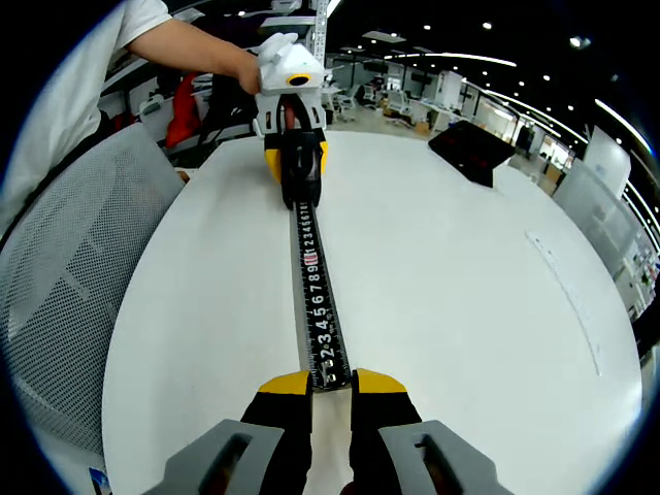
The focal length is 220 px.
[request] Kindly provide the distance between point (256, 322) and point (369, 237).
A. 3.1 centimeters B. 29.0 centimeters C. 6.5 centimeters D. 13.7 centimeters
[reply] D
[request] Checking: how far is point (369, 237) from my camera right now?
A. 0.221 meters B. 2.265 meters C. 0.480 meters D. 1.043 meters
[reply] A
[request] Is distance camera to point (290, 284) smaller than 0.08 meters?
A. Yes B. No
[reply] B
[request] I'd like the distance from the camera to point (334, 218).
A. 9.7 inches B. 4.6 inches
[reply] A
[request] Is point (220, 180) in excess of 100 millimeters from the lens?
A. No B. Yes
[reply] B
